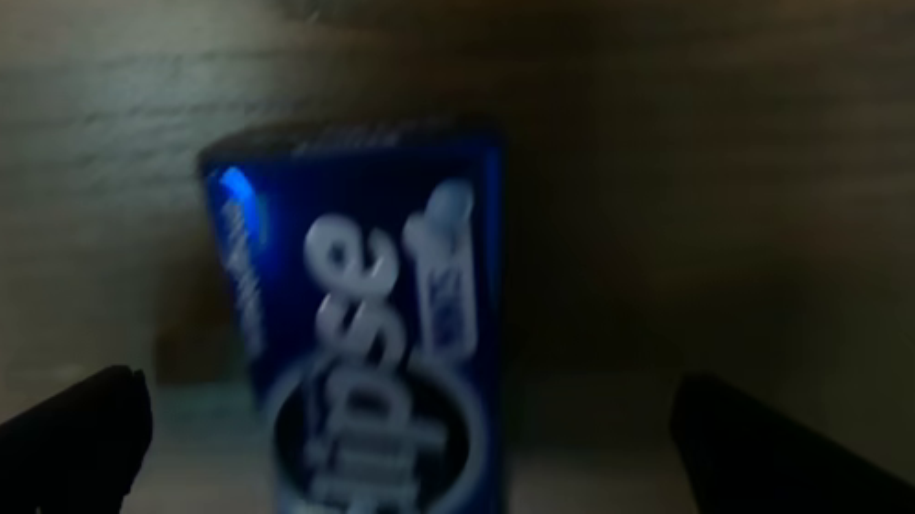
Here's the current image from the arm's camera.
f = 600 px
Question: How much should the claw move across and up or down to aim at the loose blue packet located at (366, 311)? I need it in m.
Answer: Left 0.007m, up 0.024m

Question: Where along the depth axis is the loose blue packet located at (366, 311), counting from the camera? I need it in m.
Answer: 0.077m

